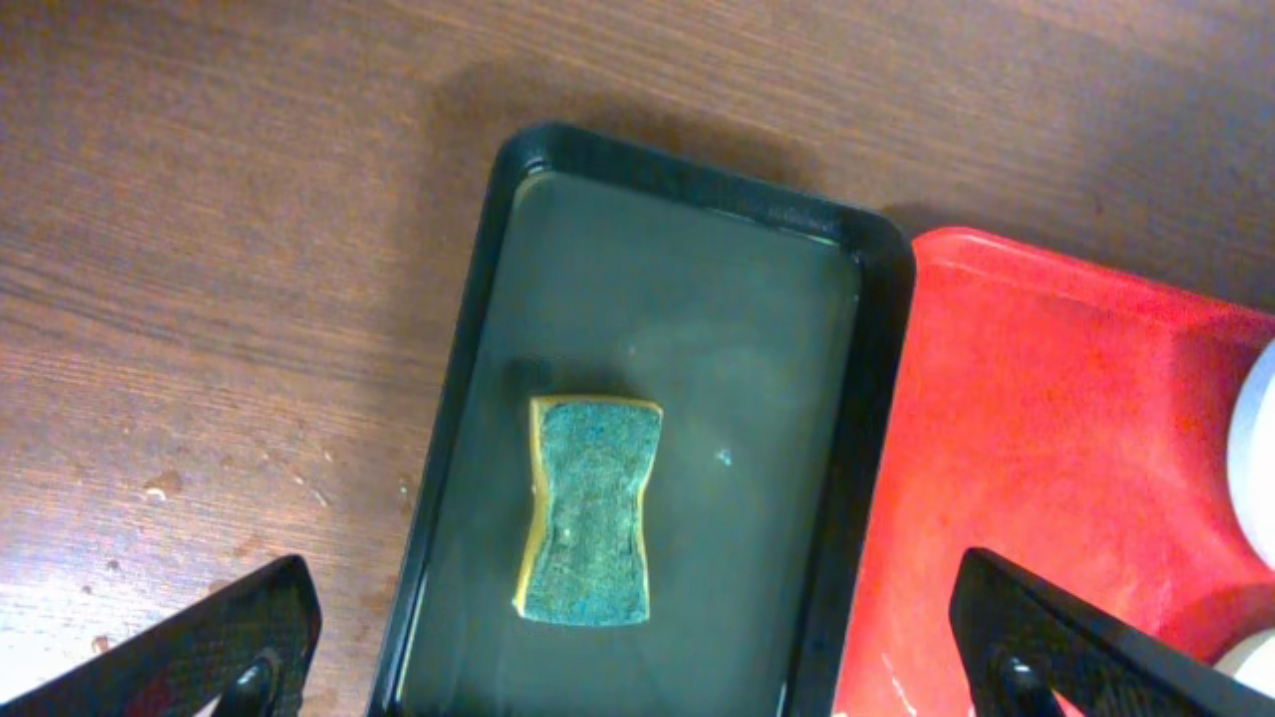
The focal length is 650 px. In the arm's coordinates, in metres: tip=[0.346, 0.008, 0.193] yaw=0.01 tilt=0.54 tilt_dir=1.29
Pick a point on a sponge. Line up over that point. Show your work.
Sponge: at (594, 431)
Where the gripper would land: (562, 466)
Gap right in the image ≈ 0.013 m
Gap up in the image ≈ 0.015 m
Image right, in the arm's axes = (cos(yaw), sin(yaw)) = (cos(0.01), sin(0.01)) = (1.000, 0.010)
Image up, in the arm's axes = (-sin(yaw), cos(yaw)) = (-0.010, 1.000)
Move = gap right * image right + gap up * image up = 0.013 * (1.000, 0.010) + 0.015 * (-0.010, 1.000) = (0.013, 0.015) m
Target = tip + move = (0.346, 0.008) + (0.013, 0.015) = (0.359, 0.023) m
Distance to move = sqrt(0.013^2 + 0.015^2) = 0.01985 m
Lined up to begin with (within 0.02 m)? 0.01985 < 0.02, so yes
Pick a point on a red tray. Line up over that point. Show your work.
Red tray: at (1072, 369)
Where the gripper would land: (562, 466)
Gap right in the image ≈ 0.273 m
Gap up in the image ≈ 0.046 m
Image right, in the arm's axes = (cos(yaw), sin(yaw)) = (cos(0.01), sin(0.01)) = (1.000, 0.010)
Image up, in the arm's axes = (-sin(yaw), cos(yaw)) = (-0.010, 1.000)
Move = gap right * image right + gap up * image up = 0.273 * (1.000, 0.010) + 0.046 * (-0.010, 1.000) = (0.273, 0.049) m
Target = tip + move = (0.346, 0.008) + (0.273, 0.049) = (0.619, 0.057) m
Distance to move = sqrt(0.273^2 + 0.049^2) = 0.277 m
Lined up to begin with (within 0.02 m)? 0.277 >= 0.02, so no
